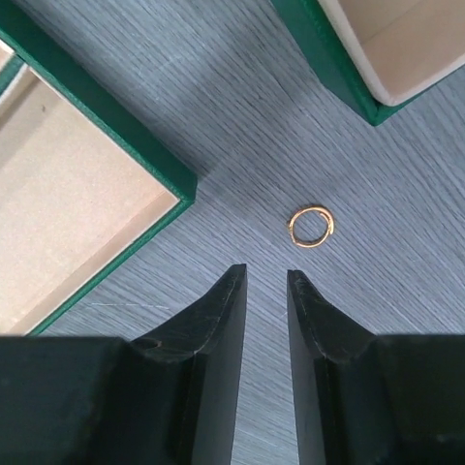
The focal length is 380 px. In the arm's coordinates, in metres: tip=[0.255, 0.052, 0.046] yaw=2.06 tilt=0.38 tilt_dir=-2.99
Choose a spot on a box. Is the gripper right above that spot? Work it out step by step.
Box: at (69, 184)
Spot straight below the gripper: (256, 236)
Offset right in the image ≈ -0.075 m
Offset up in the image ≈ 0.031 m
Image right, in the arm's axes = (cos(yaw), sin(yaw)) = (cos(2.06), sin(2.06)) = (-0.470, 0.883)
Image up, in the arm's axes = (-sin(yaw), cos(yaw)) = (-0.883, -0.470)
Move = offset right · image right + offset up · image up = -0.075 · (-0.470, 0.883) + 0.031 · (-0.883, -0.470) = (0.008, -0.081) m
Goal = tip + move = (0.255, 0.052) + (0.008, -0.081) = (0.263, -0.029) m
Distance to move = √(0.008² + (-0.081)²) = 0.081 m
Lined up (within 0.02 m)? 0.081 ≥ 0.02, so no
